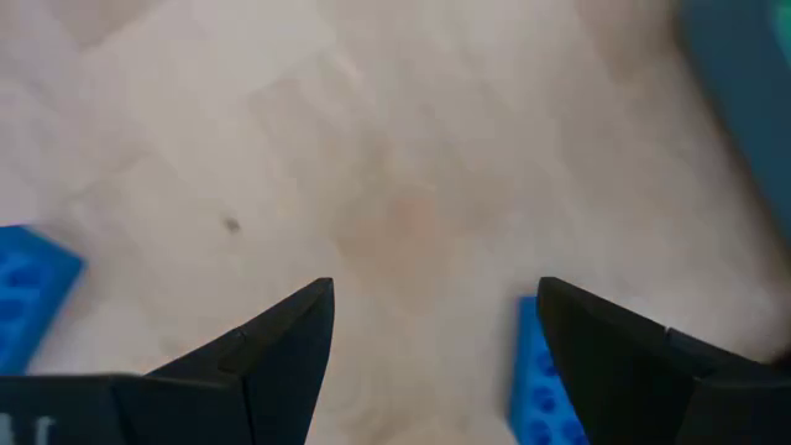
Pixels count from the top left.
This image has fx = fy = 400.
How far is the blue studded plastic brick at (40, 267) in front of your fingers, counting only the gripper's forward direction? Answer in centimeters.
4
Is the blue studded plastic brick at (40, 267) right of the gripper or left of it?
left
